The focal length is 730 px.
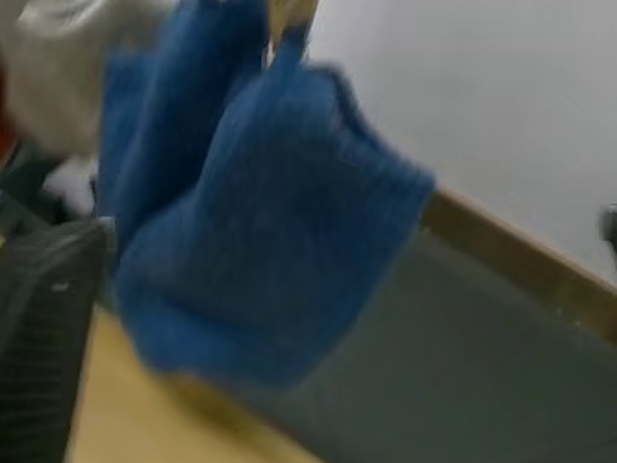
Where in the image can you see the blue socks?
(260, 197)

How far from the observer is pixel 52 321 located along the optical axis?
0.08m

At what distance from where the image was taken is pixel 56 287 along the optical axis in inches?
3.16

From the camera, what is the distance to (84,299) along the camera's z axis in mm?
90

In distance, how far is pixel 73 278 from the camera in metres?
0.09

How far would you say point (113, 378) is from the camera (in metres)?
0.32
